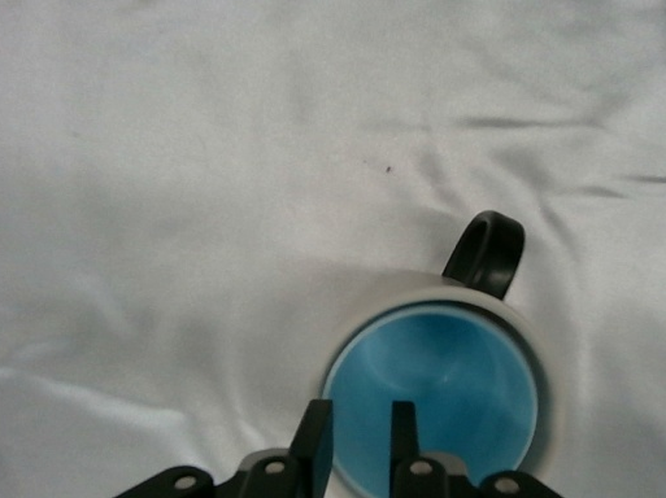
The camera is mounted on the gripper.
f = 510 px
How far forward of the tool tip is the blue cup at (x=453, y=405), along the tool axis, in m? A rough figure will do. 0.06m.
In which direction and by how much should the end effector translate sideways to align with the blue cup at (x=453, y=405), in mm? 37mm to the right.
